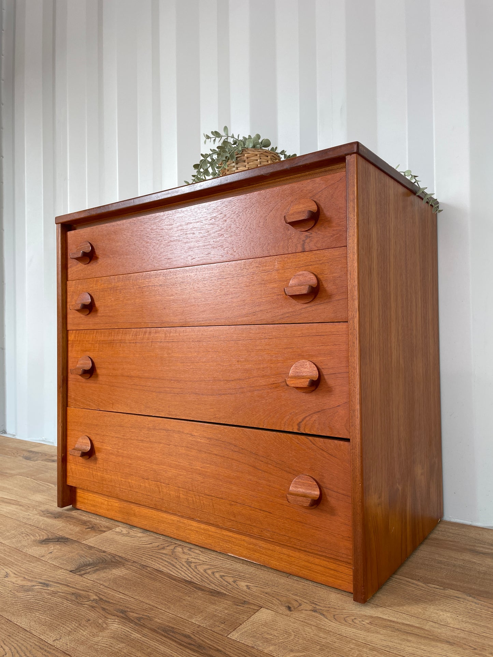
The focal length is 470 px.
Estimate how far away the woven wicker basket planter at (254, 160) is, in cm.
113.7
